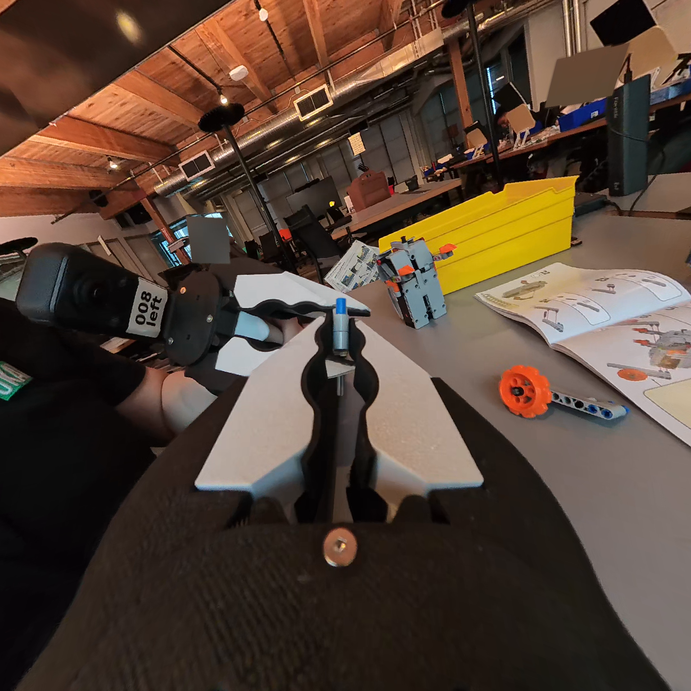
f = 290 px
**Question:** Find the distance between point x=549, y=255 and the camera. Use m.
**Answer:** 0.463 m

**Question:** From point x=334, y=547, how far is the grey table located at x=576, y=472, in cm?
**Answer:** 20.0 cm

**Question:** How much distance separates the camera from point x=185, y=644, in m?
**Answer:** 0.040 m

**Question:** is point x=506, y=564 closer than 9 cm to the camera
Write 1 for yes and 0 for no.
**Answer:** 1

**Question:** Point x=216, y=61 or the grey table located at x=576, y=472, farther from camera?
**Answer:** point x=216, y=61

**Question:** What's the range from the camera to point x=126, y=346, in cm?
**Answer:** 211.1 cm

